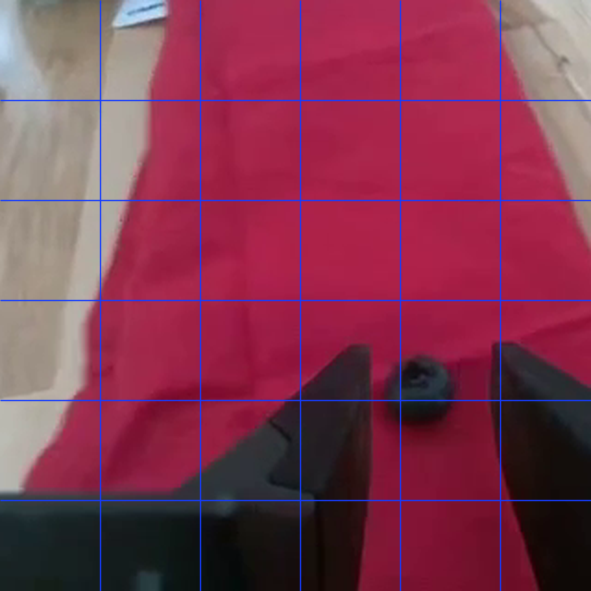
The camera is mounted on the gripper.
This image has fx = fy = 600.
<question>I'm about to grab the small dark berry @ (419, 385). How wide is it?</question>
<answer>~1.5 centimeters</answer>
